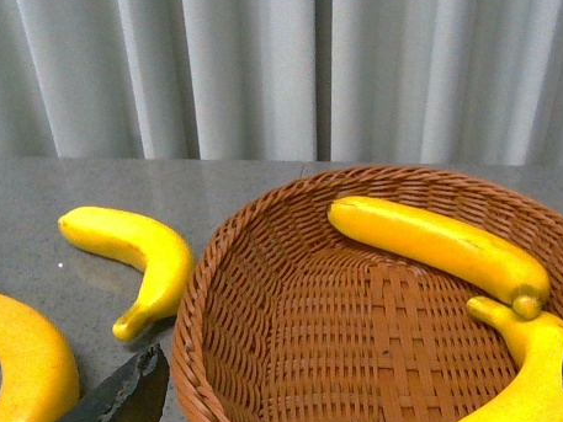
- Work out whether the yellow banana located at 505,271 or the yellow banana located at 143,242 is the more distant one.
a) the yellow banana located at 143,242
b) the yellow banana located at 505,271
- a
